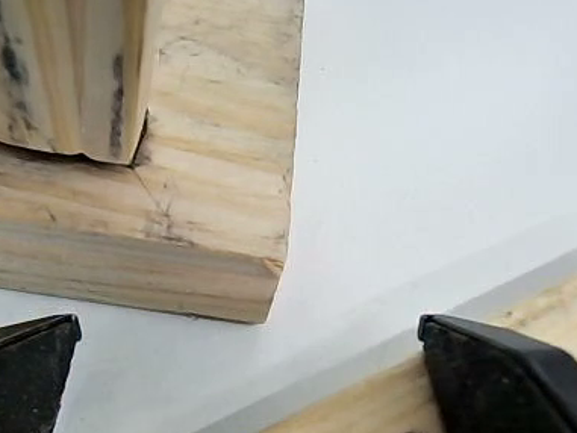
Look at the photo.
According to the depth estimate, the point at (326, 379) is 11.0 cm from the camera.
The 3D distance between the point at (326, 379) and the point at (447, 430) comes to 3.4 cm.
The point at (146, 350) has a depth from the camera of 10.6 cm.
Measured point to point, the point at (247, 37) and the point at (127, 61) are 5.7 cm apart.
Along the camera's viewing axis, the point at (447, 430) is 8.4 cm out.
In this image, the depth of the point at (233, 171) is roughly 10.0 cm.
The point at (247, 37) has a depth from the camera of 12.5 cm.
